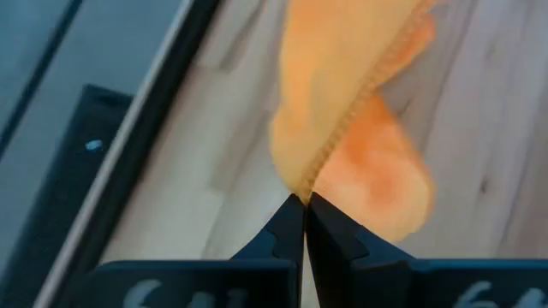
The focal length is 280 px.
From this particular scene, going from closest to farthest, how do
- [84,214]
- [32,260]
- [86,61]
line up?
1. [84,214]
2. [32,260]
3. [86,61]

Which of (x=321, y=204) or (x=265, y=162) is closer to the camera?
(x=321, y=204)

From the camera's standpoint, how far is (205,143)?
27.7cm

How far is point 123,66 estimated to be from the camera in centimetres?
132.9

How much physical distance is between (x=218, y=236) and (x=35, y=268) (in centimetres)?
56.8

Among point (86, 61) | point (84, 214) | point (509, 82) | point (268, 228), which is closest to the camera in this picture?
point (268, 228)

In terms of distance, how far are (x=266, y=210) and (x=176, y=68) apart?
0.17 meters

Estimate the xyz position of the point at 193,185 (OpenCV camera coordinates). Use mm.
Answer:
(-82, 28, 271)

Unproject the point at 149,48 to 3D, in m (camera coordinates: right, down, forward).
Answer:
(-0.609, -0.521, 1.318)

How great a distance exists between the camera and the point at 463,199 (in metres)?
0.23

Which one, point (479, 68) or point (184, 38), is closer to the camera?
point (479, 68)

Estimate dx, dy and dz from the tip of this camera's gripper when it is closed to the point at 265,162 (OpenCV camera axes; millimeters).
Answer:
(-20, -14, 154)

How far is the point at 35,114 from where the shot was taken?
1.38 m

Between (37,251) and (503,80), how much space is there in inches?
32.48

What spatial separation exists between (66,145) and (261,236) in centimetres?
72.6

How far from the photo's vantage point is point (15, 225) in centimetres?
128.5

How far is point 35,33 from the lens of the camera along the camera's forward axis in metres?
1.49

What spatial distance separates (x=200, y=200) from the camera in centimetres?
26.7

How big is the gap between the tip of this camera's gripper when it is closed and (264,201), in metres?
0.15

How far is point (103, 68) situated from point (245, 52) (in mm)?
1385

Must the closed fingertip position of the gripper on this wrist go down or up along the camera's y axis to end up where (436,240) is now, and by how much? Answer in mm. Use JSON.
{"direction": "down", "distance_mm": 50}

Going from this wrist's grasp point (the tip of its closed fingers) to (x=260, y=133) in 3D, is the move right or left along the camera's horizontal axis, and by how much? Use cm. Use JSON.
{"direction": "left", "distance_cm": 2.6}

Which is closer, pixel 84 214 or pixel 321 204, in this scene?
pixel 321 204

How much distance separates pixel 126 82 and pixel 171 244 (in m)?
1.29

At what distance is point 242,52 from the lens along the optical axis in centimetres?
29.0

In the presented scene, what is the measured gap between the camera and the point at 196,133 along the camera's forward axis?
0.28 m

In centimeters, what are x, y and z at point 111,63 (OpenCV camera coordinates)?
(-80.9, -45.8, 134.8)
